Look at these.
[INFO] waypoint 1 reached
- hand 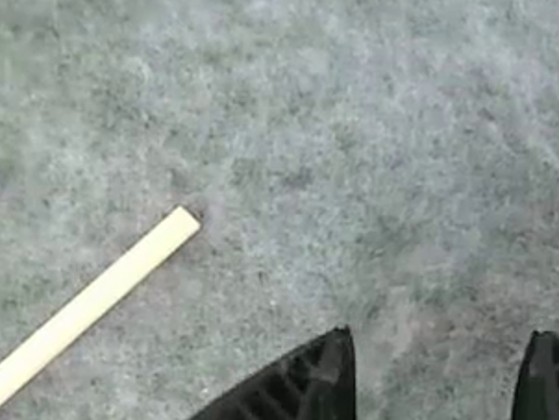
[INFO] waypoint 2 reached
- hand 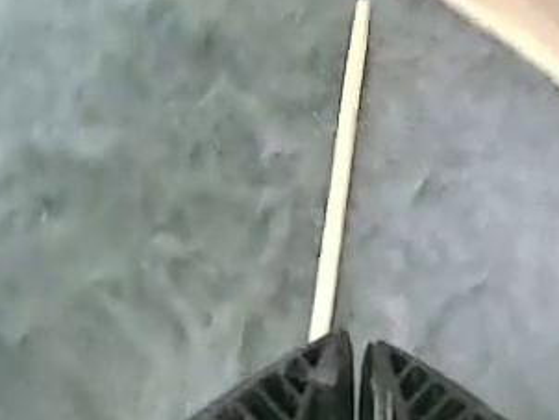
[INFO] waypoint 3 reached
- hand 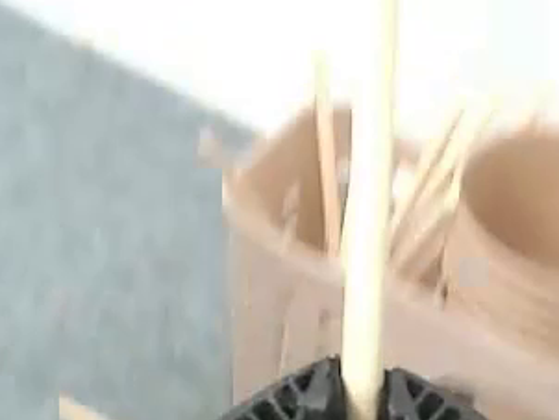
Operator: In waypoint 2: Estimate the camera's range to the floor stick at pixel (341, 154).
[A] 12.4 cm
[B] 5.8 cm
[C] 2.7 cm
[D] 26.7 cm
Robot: D
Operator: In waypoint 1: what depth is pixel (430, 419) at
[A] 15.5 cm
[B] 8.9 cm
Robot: A
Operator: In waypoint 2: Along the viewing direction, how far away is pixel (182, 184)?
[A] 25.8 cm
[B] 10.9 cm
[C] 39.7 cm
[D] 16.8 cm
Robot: A
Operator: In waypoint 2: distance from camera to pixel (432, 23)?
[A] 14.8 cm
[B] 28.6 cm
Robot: B
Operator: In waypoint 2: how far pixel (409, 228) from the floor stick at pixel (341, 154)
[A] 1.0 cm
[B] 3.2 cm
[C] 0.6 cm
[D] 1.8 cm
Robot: B
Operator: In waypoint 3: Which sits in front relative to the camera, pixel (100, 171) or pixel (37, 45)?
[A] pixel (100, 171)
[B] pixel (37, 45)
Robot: A
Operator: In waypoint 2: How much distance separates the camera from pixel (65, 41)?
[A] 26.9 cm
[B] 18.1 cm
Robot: A
